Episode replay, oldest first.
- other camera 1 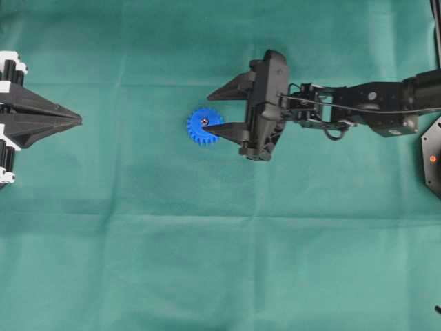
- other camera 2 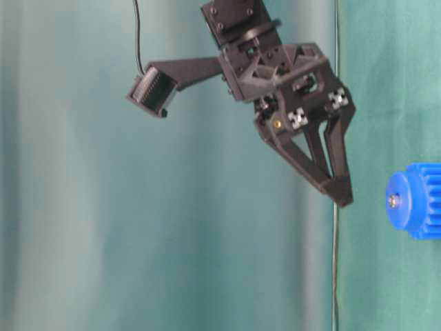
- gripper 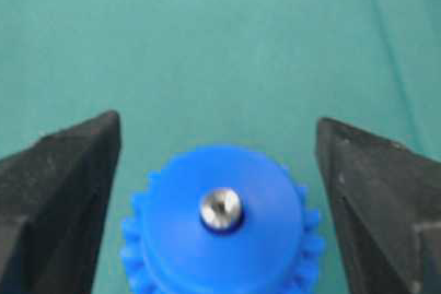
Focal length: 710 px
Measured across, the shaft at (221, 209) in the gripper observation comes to twelve millimetres.
